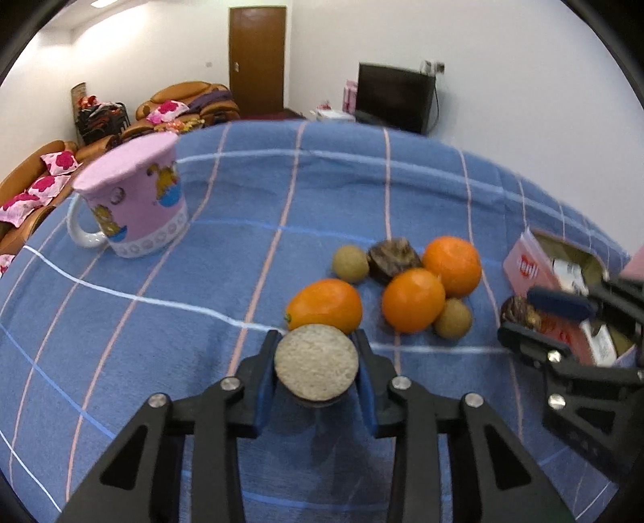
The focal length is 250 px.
How far is it from the spot at <318, 221> over to the spot at <444, 315> (cm)? Tell me briefly.
roughly 12.6 cm
Compare the depth of the spot at <360, 308> and the spot at <276, 472>. Which is farther? Tell me briefly.
My answer is the spot at <360, 308>.
What is the depth value of the spot at <444, 315> (cm)? Tell me briefly.
I'd estimate 13.2 cm.
Measured from the camera, is the spot at <212, 293> farther than the spot at <322, 97>? Reply YES or NO.
NO.
